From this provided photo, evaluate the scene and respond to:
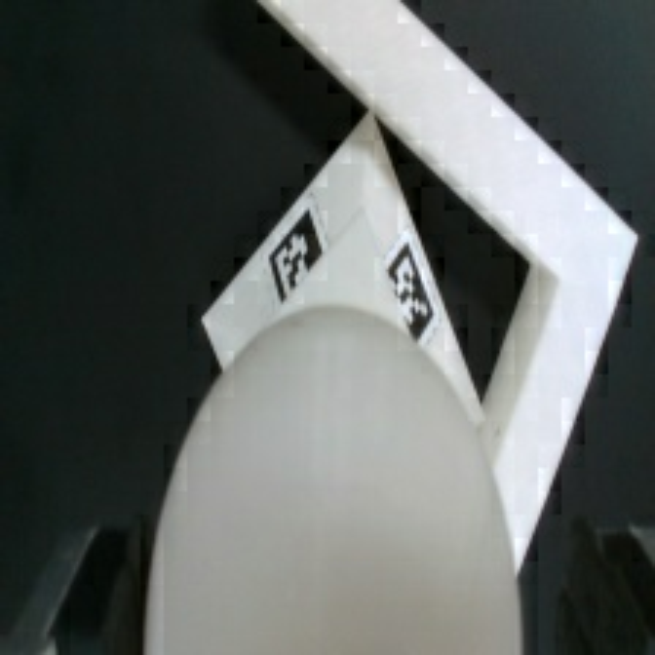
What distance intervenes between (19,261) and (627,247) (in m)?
0.25

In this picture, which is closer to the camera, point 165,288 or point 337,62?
point 337,62

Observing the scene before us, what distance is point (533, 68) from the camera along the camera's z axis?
0.609 feet

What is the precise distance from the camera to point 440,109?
0.16m

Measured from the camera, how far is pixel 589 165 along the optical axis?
0.614 ft

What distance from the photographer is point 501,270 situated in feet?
0.63

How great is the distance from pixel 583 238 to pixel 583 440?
60 mm

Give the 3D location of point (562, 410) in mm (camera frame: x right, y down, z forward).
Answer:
(84, 18, 169)

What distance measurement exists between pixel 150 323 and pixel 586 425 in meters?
0.19

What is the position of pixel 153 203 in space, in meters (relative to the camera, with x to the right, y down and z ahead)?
(-0.077, -0.029, 0.201)

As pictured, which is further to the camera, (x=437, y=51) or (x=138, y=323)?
(x=138, y=323)

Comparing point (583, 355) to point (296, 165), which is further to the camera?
point (296, 165)

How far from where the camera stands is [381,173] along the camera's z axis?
7.33 inches

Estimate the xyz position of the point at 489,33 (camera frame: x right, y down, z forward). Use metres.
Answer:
(0.063, -0.065, 0.186)

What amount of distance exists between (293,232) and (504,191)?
82 millimetres

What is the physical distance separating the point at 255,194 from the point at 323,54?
50mm

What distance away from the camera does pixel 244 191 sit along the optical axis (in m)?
0.20

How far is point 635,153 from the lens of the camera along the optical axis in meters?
0.19

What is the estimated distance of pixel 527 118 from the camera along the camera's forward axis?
0.19 metres

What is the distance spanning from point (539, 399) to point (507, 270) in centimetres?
3.6

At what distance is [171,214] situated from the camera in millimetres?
201
